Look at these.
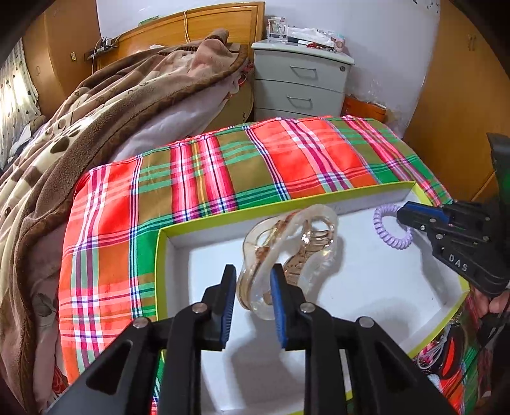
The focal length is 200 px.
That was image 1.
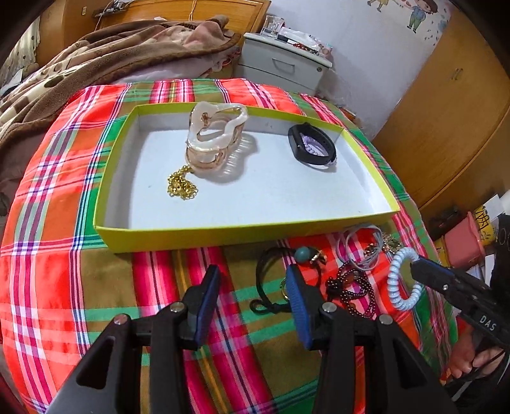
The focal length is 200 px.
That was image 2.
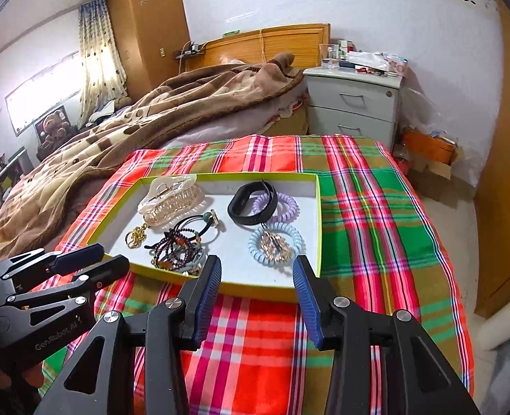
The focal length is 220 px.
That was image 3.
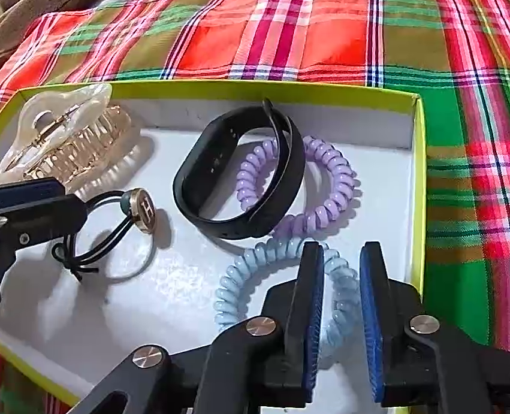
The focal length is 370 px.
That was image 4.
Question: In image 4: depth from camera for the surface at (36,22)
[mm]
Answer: 359 mm

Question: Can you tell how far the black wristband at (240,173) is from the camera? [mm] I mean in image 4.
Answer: 170 mm

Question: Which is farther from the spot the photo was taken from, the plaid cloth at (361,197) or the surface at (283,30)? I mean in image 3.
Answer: the surface at (283,30)

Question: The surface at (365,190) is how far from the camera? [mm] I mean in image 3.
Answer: 266 mm

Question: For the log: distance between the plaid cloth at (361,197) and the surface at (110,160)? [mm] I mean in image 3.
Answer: 633 mm

